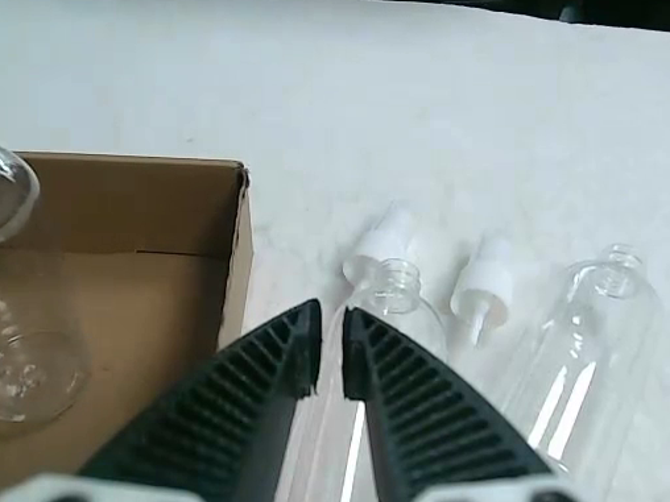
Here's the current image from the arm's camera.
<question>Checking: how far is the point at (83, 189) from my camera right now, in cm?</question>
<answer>Approximately 25.1 cm.</answer>
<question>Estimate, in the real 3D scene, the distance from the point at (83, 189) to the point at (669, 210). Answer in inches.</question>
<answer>About 11.7 in apart.</answer>
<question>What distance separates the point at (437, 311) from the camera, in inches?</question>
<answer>About 10.7 in from the camera.</answer>
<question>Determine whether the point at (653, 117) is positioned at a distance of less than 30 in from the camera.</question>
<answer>yep</answer>
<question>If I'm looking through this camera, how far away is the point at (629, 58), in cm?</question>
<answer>About 42.9 cm from the camera.</answer>
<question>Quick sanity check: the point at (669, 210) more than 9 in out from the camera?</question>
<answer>yep</answer>
